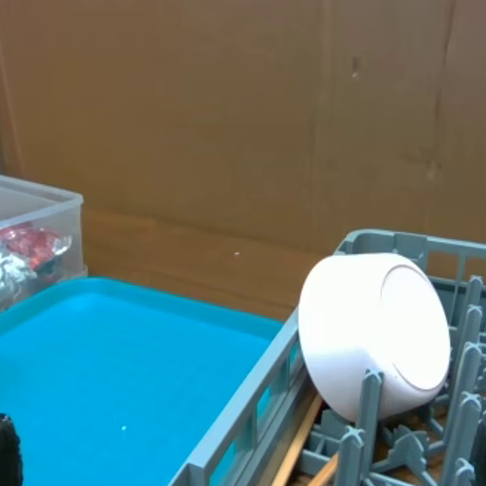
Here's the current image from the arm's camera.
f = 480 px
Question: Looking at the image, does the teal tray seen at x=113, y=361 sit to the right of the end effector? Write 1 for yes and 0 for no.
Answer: 0

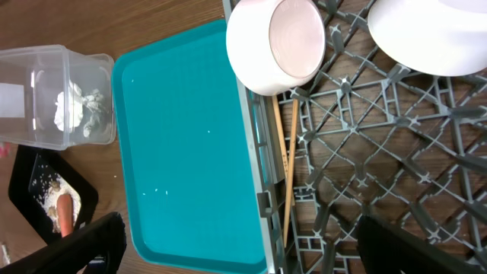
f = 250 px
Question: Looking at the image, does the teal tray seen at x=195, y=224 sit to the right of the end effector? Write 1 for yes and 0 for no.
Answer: 0

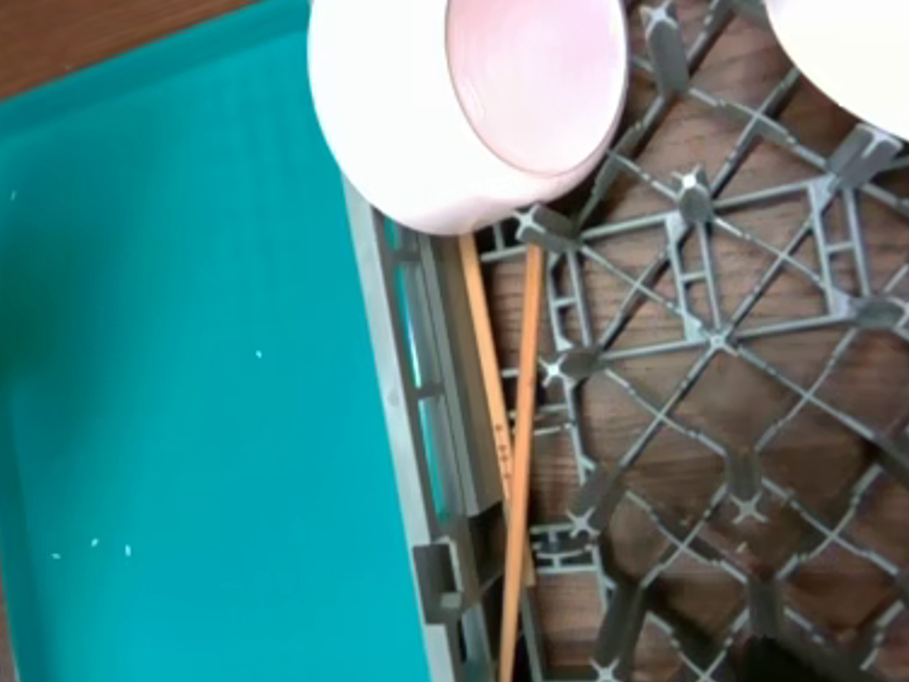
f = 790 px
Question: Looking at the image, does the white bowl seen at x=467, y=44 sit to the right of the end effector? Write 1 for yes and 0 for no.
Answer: 1

